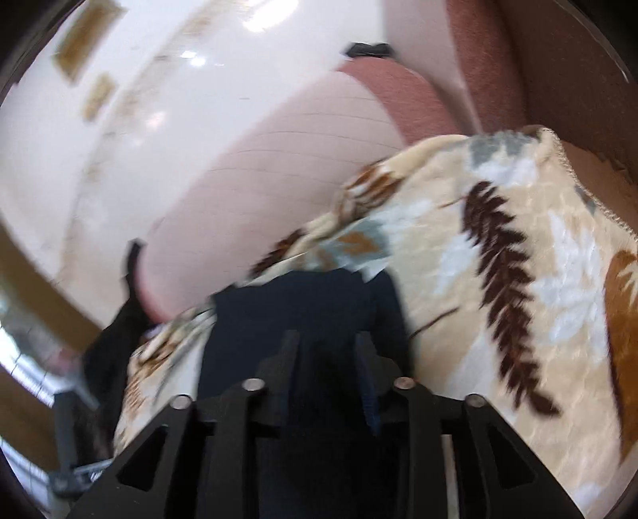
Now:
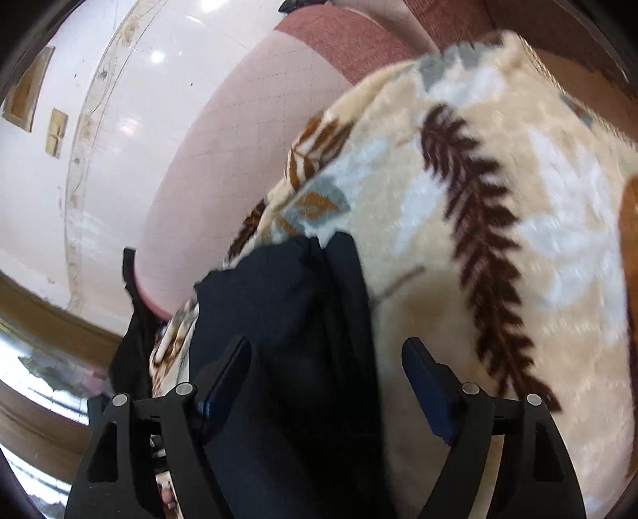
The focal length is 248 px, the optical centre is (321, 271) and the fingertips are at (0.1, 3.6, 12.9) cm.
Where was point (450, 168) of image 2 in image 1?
[484, 234]
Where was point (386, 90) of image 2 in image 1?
[438, 158]
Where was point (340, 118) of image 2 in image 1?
[394, 173]
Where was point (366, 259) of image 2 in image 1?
[405, 298]
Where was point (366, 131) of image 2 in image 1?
[415, 189]
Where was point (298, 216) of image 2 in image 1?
[339, 250]
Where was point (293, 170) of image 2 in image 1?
[340, 208]
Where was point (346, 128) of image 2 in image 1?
[396, 182]
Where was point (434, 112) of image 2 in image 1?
[477, 186]
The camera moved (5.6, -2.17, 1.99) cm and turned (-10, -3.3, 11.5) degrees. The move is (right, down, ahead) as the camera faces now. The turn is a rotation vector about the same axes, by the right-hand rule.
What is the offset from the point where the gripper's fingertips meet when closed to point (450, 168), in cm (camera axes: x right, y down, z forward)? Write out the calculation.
Match in image 1: (484, 234)
Lens distortion: too large to triangulate
Depth ≈ 15.9 cm
Right of the camera ≈ 9.9 cm
Down from the camera ≈ -7.9 cm
From the fingertips = (right, down, depth) - fingertips = (9.9, -7.9, 15.9) - (0.1, 3.6, 12.9) = (9.8, -11.5, 3.0) cm
Is that point where the fingertips would close? no
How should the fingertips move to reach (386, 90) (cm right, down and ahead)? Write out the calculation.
Match in image 1: (438, 158)
Lens distortion: too large to triangulate
Depth ≈ 20.9 cm
Right of the camera ≈ 7.1 cm
Down from the camera ≈ -19.7 cm
From the fingertips = (right, down, depth) - fingertips = (7.1, -19.7, 20.9) - (0.1, 3.6, 12.9) = (7.0, -23.3, 8.0) cm
Is that point where the fingertips would close? no
